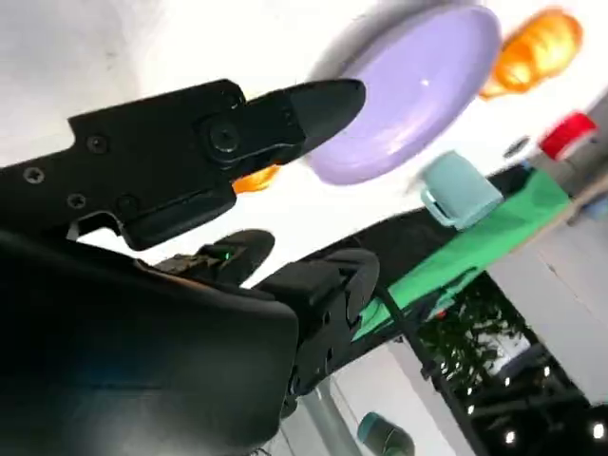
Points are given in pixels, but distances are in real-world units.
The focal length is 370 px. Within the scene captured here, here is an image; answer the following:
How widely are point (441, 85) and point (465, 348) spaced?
158.06 inches

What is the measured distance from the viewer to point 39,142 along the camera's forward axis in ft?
0.71

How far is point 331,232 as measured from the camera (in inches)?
22.67

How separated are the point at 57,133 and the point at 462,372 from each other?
13.914 ft

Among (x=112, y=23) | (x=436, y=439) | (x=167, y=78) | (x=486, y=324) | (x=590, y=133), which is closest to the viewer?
(x=112, y=23)

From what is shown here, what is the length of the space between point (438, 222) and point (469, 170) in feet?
1.45

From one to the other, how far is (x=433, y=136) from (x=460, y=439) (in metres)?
2.21

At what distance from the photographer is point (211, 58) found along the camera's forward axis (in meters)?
0.23

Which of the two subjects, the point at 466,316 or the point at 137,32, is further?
the point at 466,316

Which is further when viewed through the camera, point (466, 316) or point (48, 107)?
point (466, 316)

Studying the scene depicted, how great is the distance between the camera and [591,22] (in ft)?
1.43

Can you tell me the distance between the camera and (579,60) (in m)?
0.51

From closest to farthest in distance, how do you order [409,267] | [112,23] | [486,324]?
[112,23], [409,267], [486,324]

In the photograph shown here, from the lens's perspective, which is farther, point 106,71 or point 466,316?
point 466,316

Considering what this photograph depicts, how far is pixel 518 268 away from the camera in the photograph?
2412 mm

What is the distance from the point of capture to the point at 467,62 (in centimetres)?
34.6

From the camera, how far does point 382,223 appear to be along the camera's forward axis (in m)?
0.95

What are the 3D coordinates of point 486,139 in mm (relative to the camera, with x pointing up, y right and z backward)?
(146, 288, -583)

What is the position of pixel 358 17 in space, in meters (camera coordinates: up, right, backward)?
(0.149, 0.038, -0.257)

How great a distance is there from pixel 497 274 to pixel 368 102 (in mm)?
2598

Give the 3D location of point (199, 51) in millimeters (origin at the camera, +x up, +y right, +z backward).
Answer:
(107, -62, -219)

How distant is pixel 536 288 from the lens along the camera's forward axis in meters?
2.36

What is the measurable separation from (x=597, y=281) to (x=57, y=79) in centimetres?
280.0
